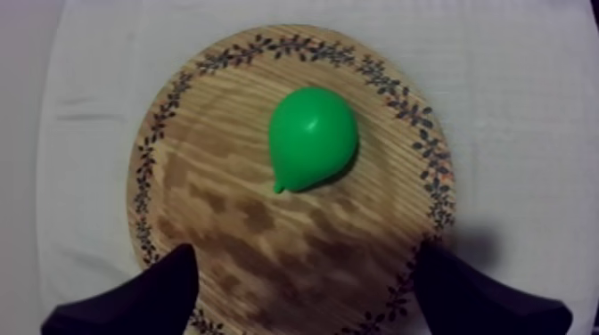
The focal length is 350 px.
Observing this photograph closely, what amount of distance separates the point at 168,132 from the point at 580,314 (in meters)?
0.458

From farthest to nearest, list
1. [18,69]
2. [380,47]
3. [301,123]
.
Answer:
[18,69]
[380,47]
[301,123]

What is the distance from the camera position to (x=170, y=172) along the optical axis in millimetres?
342

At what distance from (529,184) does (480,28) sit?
0.144 metres

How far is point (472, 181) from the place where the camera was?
0.265m

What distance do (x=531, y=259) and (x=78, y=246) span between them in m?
0.555

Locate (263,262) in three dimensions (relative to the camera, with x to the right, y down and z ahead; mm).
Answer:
(-33, 85, 309)

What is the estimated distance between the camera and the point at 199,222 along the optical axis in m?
0.332

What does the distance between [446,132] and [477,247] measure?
0.337ft

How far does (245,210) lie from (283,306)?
0.314ft

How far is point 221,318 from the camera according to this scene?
1.032ft

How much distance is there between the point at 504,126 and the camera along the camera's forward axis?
0.837 ft

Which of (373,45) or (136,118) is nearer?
(373,45)

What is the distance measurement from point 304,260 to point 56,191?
1.294ft

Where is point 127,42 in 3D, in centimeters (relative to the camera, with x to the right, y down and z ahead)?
(-22.5, -16.7, 38.8)

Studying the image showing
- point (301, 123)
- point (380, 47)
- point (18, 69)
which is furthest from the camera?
point (18, 69)

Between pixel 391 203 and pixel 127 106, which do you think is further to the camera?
pixel 127 106

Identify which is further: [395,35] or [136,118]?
[136,118]

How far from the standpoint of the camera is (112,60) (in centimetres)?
39.6

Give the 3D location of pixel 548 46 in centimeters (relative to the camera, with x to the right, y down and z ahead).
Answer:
(22.6, -11.2, 23.7)

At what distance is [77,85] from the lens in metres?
0.424

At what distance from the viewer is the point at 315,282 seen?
292 mm

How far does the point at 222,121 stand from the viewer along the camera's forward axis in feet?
1.075
